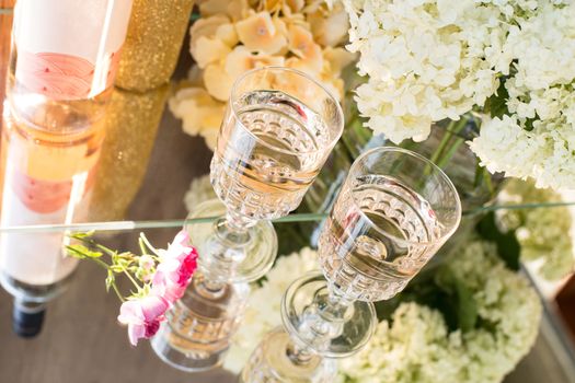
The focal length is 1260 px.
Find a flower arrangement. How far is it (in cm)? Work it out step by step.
Location: (144, 277)
Opposite edges: (70, 236), (181, 297)
Size in pixels = sqrt((181 - 70)**2 + (297 - 236)**2) = 127 px
Real size ~ 8.3 cm
Depth = focal length * real size / size in pixels = 1260 * 8.3 / 127 = 82.3 cm
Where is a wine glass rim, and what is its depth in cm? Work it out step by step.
Location: (306, 78)
Opposite edges: (231, 88), (343, 130)
Size in pixels = sqrt((343 - 231)**2 + (130 - 88)**2) = 120 px
Real size ~ 8.0 cm
Depth = focal length * real size / size in pixels = 1260 * 8.0 / 120 = 84.0 cm
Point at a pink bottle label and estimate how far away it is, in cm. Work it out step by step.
Location: (61, 74)
Opposite edges: (18, 72), (114, 76)
Size in pixels = sqrt((114 - 18)**2 + (76 - 72)**2) = 96 px
Real size ~ 7.1 cm
Depth = focal length * real size / size in pixels = 1260 * 7.1 / 96 = 93.2 cm
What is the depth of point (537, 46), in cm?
79.2
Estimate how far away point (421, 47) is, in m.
0.809
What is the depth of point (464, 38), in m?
0.806
